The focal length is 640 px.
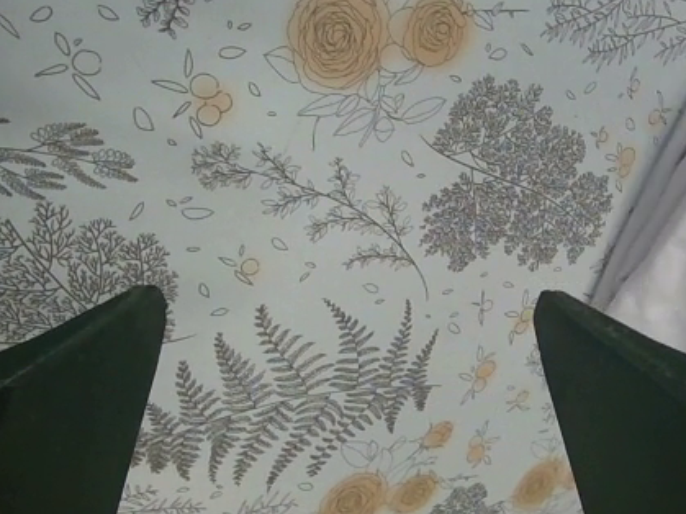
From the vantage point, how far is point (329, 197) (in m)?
0.252

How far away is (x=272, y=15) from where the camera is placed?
0.689ft

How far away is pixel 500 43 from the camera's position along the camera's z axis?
0.842 ft

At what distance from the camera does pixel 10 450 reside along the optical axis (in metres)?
0.087

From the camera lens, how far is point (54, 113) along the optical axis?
19.4 centimetres

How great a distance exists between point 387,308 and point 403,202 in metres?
0.052

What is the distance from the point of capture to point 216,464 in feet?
0.938

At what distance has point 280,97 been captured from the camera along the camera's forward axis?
22.4 centimetres

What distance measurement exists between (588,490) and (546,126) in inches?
8.00

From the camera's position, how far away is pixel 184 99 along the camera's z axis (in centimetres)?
20.9

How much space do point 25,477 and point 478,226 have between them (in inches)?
9.27

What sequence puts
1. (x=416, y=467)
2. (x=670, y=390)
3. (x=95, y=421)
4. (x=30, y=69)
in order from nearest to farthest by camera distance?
1. (x=670, y=390)
2. (x=95, y=421)
3. (x=30, y=69)
4. (x=416, y=467)

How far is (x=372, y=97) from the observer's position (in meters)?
0.241

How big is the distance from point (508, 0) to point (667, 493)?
0.690 ft

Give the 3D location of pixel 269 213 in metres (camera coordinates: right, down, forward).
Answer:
(-0.028, -0.017, 0.243)

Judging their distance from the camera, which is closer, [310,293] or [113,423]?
[113,423]

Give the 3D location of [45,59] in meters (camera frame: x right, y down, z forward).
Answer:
(-0.087, -0.058, 0.186)

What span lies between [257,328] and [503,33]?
0.511 feet

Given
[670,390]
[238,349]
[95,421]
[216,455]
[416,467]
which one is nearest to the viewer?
[670,390]

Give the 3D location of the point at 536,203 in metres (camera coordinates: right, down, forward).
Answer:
(0.093, -0.026, 0.306)

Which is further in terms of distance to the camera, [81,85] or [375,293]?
[375,293]

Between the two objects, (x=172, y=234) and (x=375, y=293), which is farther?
(x=375, y=293)

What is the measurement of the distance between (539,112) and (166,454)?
0.714 ft
